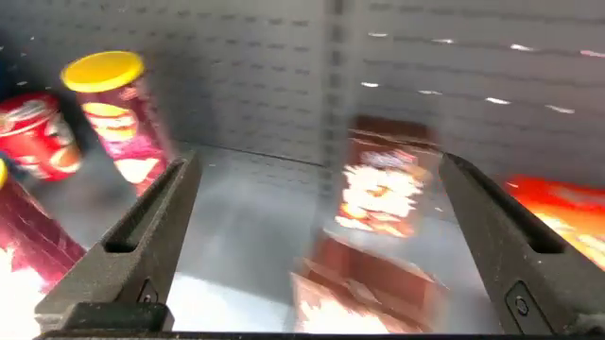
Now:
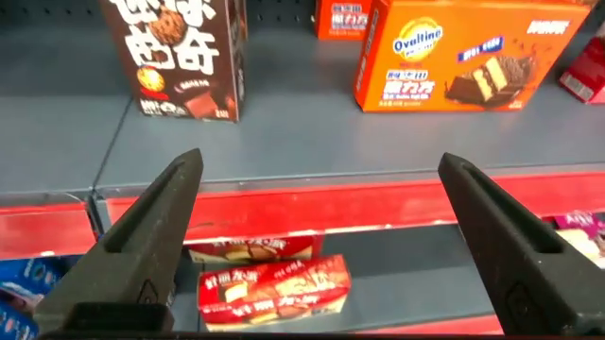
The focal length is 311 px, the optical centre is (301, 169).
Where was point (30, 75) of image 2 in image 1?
[229, 264]
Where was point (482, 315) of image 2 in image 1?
out of view
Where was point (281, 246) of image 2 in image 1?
out of view
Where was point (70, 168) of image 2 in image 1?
out of view
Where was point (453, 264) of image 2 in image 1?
out of view
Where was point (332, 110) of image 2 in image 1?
out of view
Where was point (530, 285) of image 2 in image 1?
on the gripper
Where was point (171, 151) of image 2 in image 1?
out of view
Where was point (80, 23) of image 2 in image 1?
[268, 196]
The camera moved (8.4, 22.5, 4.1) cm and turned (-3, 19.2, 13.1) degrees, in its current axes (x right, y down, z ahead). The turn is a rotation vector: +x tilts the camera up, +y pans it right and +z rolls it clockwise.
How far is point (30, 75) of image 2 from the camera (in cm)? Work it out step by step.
Same point in image 1: (229, 264)
Lens distortion: small
With the camera's turn undone = (229, 264) rotated by (3, -19.2, -13.1) degrees = (135, 286)
Disparity in y = 286 - 75 = 211 px
Pixels from centre = 286 - 169 = 117 px
Depth = (focal length × move down - pixels from centre × move ahead) / disparity = (311 × 22.5 - 117 × 4.1) / 211 = (6997.5 - 479.7) / 211 = 6517.8 / 211 = 30.9 cm
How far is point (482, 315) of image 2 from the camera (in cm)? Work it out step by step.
Same point in image 1: out of view, so can't triangulate
Depth ≈ 54.6 cm
